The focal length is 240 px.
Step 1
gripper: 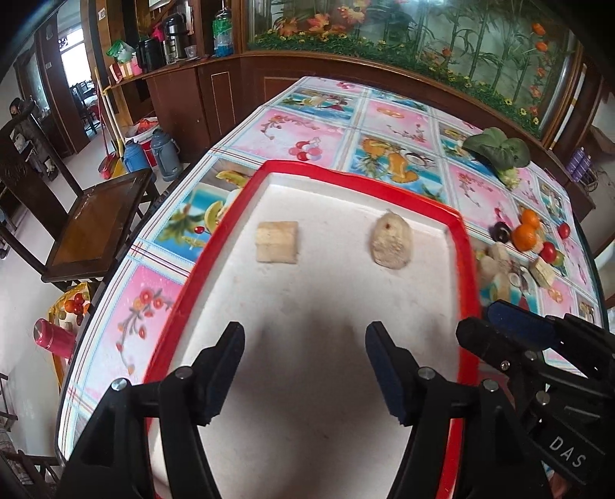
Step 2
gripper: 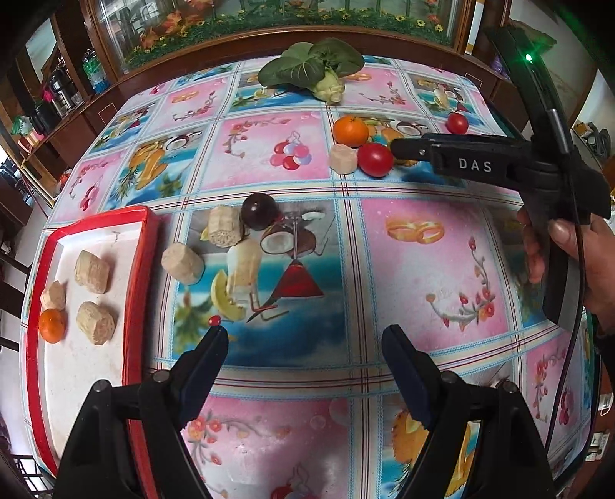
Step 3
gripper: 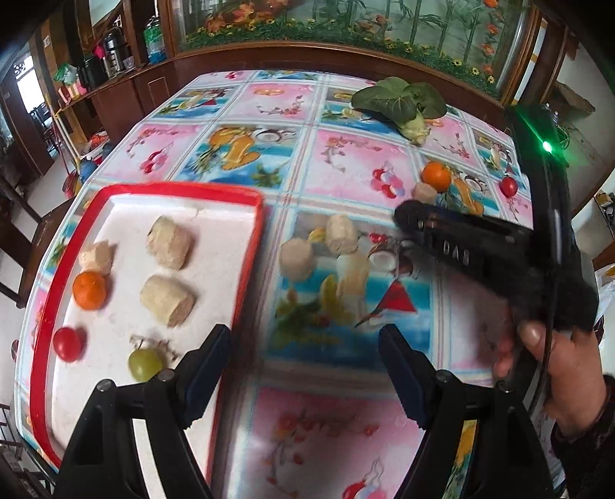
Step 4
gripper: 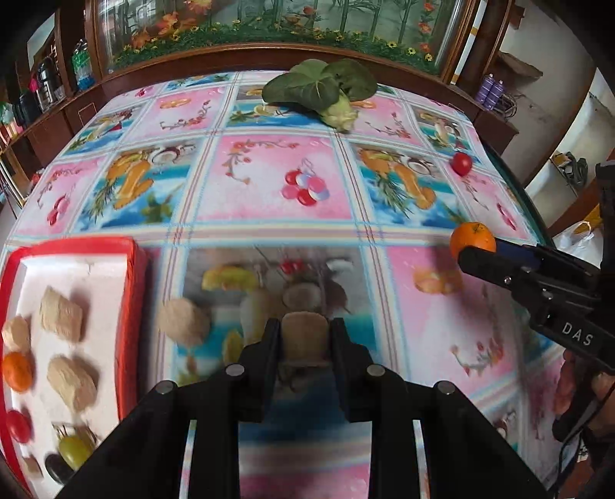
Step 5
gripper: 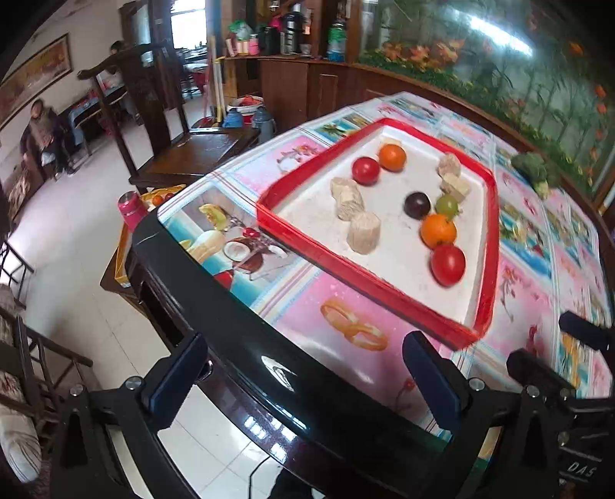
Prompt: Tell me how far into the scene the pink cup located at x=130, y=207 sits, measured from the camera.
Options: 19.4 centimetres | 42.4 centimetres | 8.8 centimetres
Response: 42.4 centimetres

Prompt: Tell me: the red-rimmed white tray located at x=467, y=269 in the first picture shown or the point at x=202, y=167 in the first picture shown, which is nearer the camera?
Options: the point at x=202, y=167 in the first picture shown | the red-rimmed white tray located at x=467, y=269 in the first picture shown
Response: the red-rimmed white tray located at x=467, y=269 in the first picture shown

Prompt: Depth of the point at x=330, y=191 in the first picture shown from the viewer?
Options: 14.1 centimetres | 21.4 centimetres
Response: 21.4 centimetres

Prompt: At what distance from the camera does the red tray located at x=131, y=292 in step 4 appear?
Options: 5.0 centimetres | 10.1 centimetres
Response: 10.1 centimetres

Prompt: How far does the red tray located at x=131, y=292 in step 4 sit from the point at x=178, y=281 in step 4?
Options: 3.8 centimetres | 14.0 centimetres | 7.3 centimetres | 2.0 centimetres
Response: 3.8 centimetres

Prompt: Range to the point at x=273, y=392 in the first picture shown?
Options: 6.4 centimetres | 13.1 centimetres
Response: 13.1 centimetres

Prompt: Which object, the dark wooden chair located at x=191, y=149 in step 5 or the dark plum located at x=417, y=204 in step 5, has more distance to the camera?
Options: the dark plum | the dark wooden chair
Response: the dark wooden chair

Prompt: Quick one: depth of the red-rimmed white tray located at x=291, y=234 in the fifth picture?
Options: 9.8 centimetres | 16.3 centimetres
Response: 16.3 centimetres

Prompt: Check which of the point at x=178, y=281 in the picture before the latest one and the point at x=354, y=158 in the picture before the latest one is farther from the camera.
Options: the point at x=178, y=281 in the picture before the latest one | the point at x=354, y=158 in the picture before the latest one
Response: the point at x=354, y=158 in the picture before the latest one

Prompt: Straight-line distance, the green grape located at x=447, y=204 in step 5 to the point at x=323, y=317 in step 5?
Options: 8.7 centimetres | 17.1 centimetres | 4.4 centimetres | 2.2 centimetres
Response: 17.1 centimetres

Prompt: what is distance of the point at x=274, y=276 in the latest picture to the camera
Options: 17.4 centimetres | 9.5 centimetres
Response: 17.4 centimetres

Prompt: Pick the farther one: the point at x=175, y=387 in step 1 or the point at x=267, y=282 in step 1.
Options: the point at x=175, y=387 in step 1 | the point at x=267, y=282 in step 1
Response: the point at x=267, y=282 in step 1

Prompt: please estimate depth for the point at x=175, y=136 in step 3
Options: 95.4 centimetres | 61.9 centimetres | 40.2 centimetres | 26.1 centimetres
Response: 26.1 centimetres

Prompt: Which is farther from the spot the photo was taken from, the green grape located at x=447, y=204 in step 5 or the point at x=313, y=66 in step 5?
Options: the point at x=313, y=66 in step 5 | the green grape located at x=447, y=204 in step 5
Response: the point at x=313, y=66 in step 5

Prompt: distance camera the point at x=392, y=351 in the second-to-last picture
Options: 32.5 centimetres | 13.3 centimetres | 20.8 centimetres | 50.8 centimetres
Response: 13.3 centimetres

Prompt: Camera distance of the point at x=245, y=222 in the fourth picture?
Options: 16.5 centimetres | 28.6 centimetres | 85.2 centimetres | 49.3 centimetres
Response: 16.5 centimetres

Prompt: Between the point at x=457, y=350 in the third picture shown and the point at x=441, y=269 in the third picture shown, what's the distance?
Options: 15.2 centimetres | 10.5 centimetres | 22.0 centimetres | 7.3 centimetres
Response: 7.3 centimetres

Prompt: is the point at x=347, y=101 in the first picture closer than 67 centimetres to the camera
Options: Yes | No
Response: Yes

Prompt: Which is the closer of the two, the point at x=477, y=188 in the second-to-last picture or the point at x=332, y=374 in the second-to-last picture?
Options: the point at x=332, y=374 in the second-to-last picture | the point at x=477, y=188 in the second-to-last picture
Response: the point at x=332, y=374 in the second-to-last picture

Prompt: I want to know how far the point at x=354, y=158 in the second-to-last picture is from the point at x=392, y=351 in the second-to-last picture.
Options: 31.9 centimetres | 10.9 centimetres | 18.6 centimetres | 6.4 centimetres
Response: 18.6 centimetres

